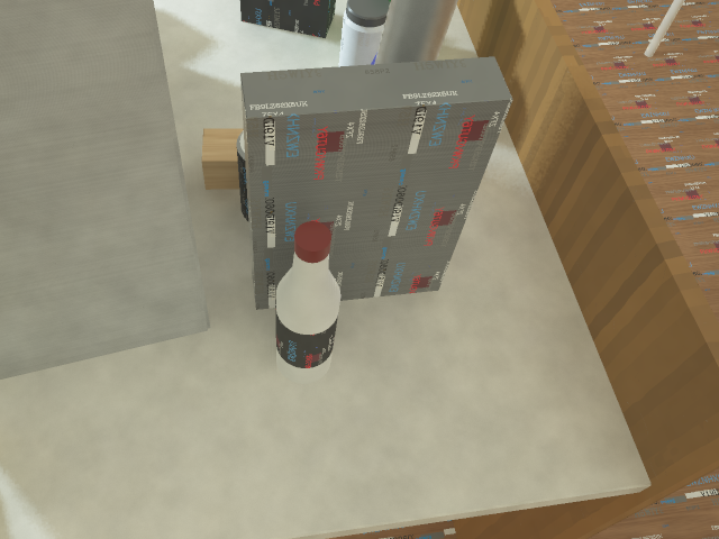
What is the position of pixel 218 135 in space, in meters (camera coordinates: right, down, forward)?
(-0.175, -0.166, 0.836)

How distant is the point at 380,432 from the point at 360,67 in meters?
0.37

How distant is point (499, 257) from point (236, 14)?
562 mm

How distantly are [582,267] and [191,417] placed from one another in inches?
18.44

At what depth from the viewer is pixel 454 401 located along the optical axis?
73.7 centimetres

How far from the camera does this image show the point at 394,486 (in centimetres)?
68.0

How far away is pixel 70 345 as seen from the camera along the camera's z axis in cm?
68.3

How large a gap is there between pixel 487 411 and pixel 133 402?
14.66 inches

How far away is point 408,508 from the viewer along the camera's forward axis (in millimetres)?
671

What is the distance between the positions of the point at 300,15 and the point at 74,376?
0.61 meters

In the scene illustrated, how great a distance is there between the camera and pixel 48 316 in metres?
0.63

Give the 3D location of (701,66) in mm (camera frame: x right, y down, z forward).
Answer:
(1109, -660, 2295)

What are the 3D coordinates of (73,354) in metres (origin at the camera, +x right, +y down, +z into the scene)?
(-0.300, 0.089, 0.700)

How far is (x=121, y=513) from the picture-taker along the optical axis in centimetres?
63.7

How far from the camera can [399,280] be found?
77.2cm

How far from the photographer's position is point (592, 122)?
29.54 inches

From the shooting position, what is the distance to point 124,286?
62.9cm
